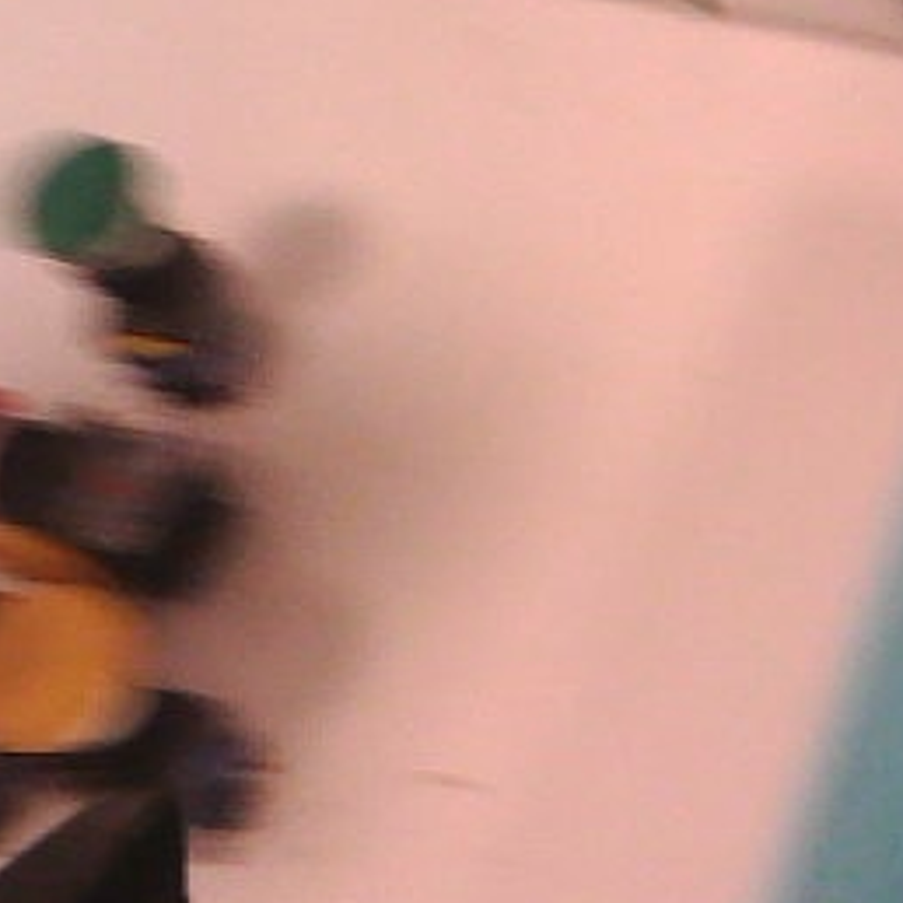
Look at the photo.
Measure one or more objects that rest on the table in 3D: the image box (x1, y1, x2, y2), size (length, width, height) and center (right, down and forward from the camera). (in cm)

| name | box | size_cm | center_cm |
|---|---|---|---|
| small bottle with green cap | [24, 136, 256, 406] | [4.1, 3.4, 7.4] | [-7.7, -4.0, 47.7] |

